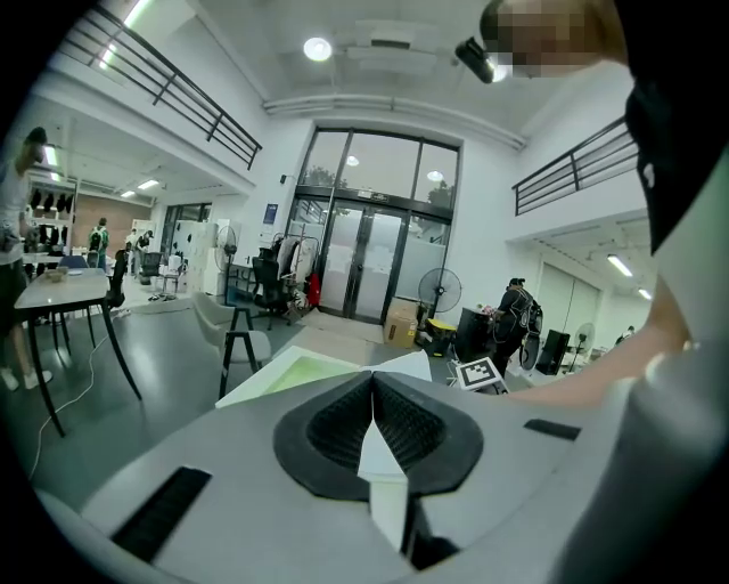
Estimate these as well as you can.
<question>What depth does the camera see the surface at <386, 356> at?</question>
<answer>2.274 m</answer>
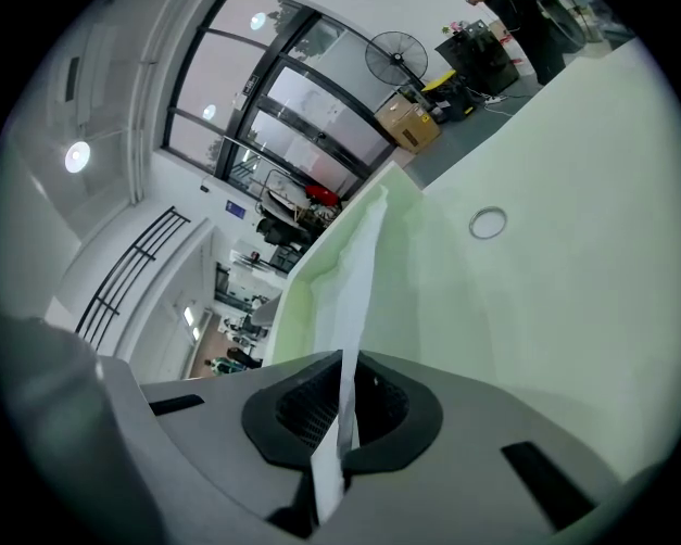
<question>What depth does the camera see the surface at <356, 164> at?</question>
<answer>2.571 m</answer>
